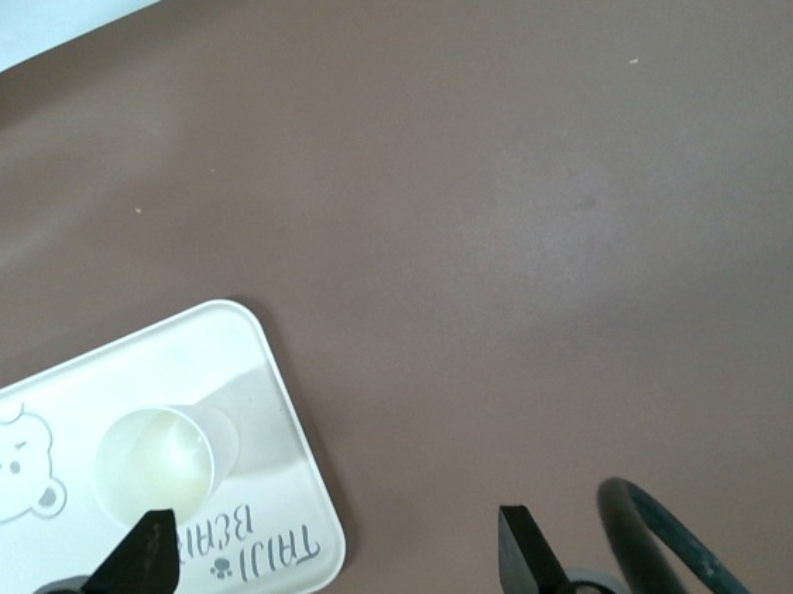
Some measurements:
Q: Gust hitting the tray at pixel (13, 519) on its centre-facing side: would it move right or left in the photo?
A: Left
Q: If the robot turned its wrist camera as little as possible so that the cup at pixel (164, 456) ended up dead centre, would it turn right or left?
A: Left
Q: Which way, right or left, would I slide the gripper in a photo edit to move it toward the cup at pixel (164, 456)?
A: Left
